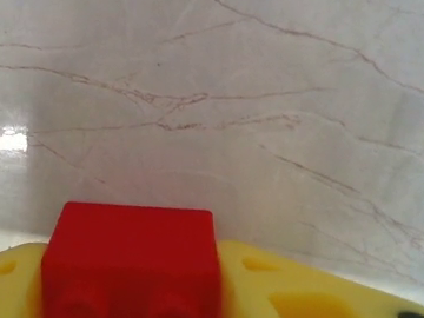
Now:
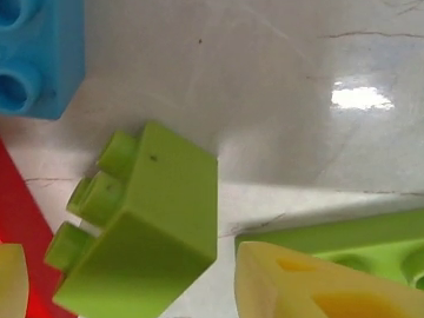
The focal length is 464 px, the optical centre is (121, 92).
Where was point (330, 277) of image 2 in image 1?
on the gripper
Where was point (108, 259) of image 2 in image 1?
out of view
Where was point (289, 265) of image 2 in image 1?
on the gripper
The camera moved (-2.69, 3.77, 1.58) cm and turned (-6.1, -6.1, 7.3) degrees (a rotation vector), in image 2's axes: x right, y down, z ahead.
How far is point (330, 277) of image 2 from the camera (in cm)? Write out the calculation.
Same point in image 1: it moves with the camera, so can't triangulate
Depth by eye ~ 7.3 cm
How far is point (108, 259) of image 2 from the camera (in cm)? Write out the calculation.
Same point in image 1: out of view, so can't triangulate
Depth by eye ~ 8.5 cm
